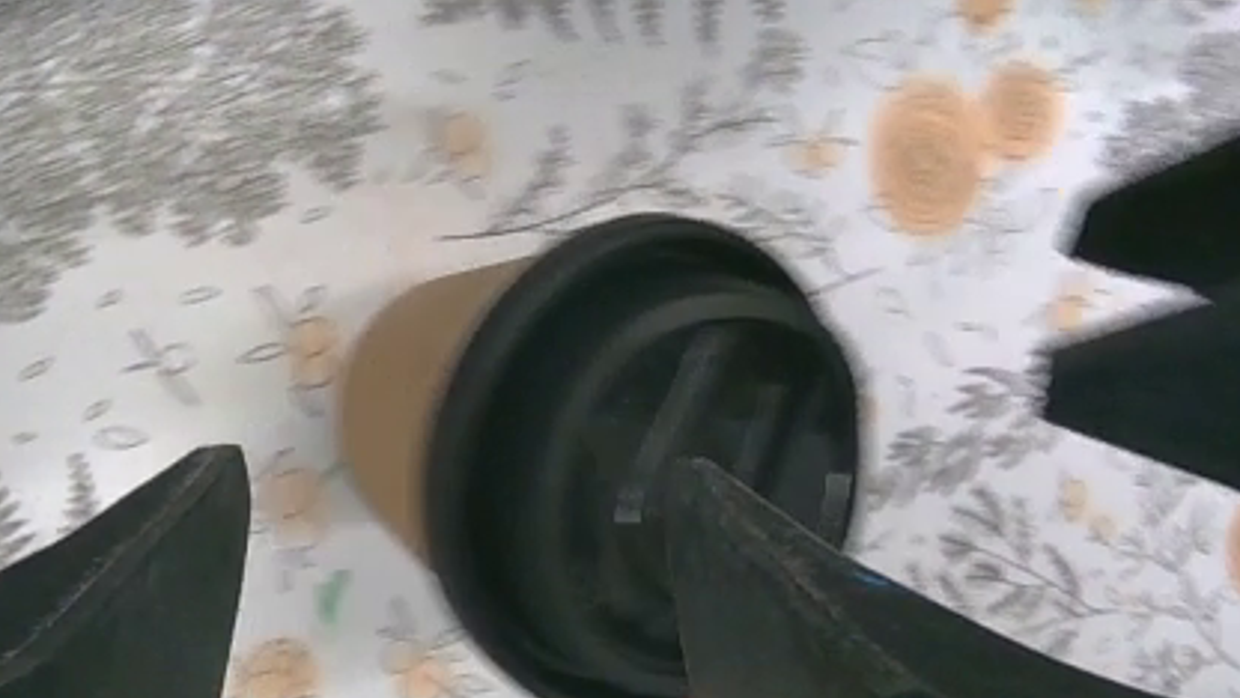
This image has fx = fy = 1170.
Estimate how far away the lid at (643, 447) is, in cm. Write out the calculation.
True size ~ 7.9 cm
Edge pixels: (468, 630), (797, 288)
Size in the image = sqrt((797 - 468)**2 + (630 - 288)**2) = 475 px
Distance = focal length * true size / size in the image = 1170 * 7.9 / 475 = 19.5 cm
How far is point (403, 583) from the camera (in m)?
0.288
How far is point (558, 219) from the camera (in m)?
0.299
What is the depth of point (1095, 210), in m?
0.188
